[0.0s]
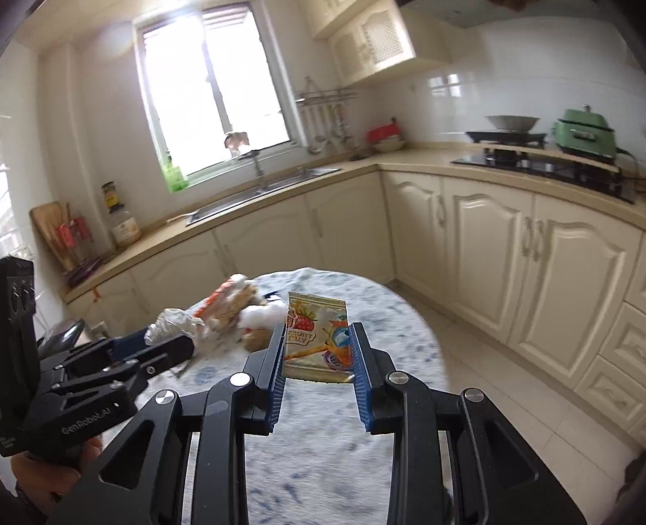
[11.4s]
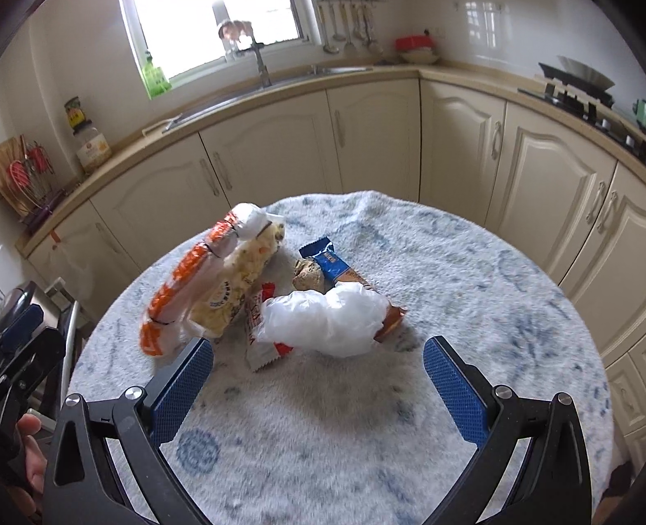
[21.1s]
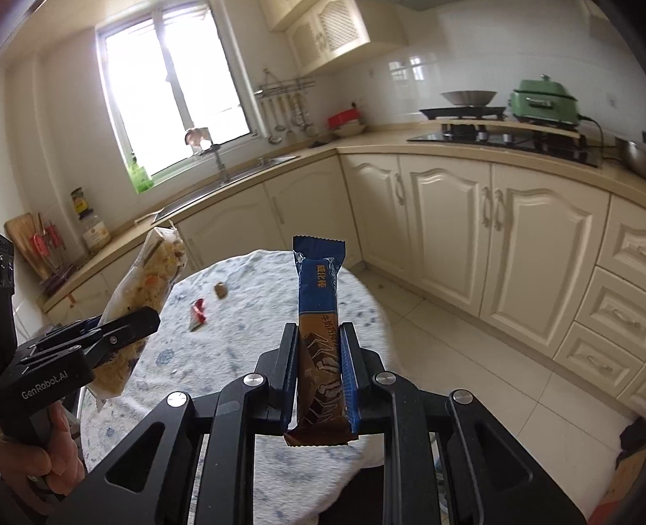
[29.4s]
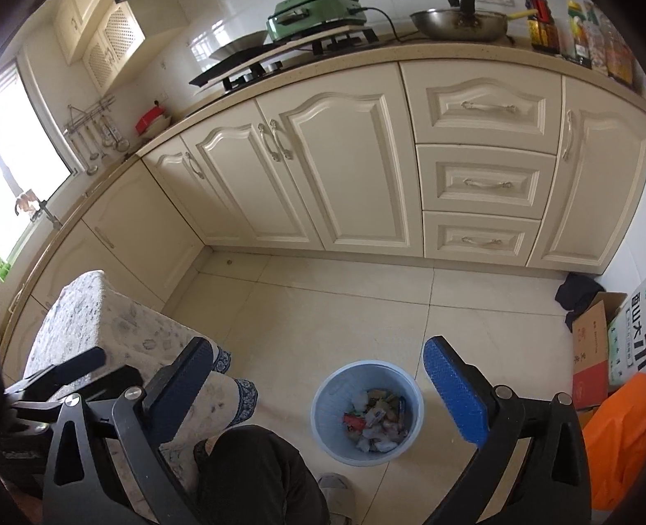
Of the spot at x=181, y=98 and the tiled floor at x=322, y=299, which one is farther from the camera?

Comparing the spot at x=181, y=98 and the tiled floor at x=322, y=299, the more distant object is the spot at x=181, y=98.

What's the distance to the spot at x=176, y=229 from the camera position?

The estimated depth of the spot at x=176, y=229 from the camera is 1.225 m.

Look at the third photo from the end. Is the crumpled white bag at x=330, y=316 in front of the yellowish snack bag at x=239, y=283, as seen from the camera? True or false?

True.

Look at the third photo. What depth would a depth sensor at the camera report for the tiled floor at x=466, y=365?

The camera is separated from the tiled floor at x=466, y=365 by 0.865 m.

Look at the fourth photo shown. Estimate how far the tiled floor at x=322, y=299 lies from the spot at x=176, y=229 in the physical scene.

Between the spot at x=176, y=229 and the tiled floor at x=322, y=299, the distance is 0.889 m.

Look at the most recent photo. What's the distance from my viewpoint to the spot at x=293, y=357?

The spot at x=293, y=357 appears at a camera distance of 0.890 m.

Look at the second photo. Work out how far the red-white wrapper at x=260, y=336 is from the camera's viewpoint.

The depth of the red-white wrapper at x=260, y=336 is 0.159 m.

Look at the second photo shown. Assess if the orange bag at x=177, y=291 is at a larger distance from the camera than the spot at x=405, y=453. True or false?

True.

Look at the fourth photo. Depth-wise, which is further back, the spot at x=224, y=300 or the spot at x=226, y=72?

Between the spot at x=224, y=300 and the spot at x=226, y=72, the greater distance from the camera belongs to the spot at x=224, y=300.

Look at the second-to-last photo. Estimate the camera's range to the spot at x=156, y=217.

The range from the camera to the spot at x=156, y=217 is 1.062 m.

